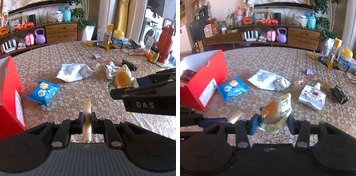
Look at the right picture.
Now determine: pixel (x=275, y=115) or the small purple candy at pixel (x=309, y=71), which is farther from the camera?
small purple candy at pixel (x=309, y=71)
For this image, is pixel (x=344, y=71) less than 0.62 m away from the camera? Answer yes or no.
Yes
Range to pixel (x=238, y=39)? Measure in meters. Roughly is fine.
1.71
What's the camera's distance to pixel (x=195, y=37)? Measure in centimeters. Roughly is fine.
190
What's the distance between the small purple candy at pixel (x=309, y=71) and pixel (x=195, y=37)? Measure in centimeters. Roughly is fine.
288
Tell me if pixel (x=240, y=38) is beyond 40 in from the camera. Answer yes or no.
Yes
